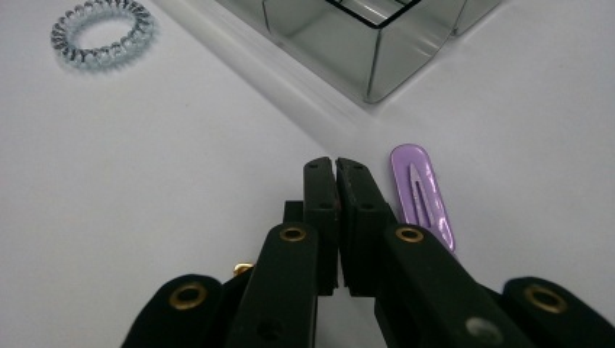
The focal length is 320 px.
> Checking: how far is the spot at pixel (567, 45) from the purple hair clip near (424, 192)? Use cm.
about 11.5 cm
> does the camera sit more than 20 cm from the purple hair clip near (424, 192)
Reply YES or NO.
NO
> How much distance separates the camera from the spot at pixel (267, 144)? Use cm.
about 13.1 cm
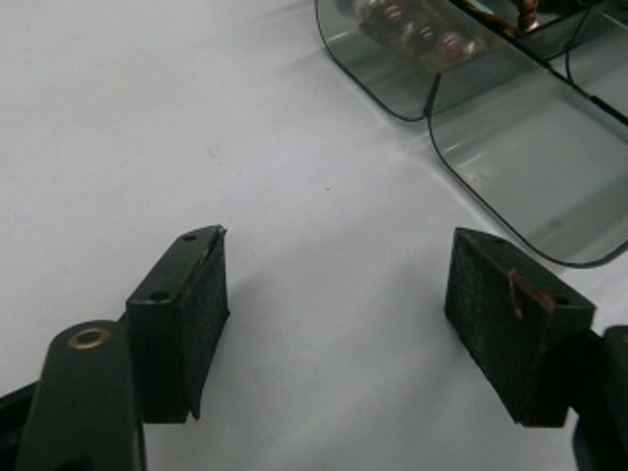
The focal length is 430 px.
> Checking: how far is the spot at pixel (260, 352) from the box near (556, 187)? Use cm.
about 9.7 cm
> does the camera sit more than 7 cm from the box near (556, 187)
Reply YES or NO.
YES
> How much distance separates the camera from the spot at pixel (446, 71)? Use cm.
about 11.1 cm
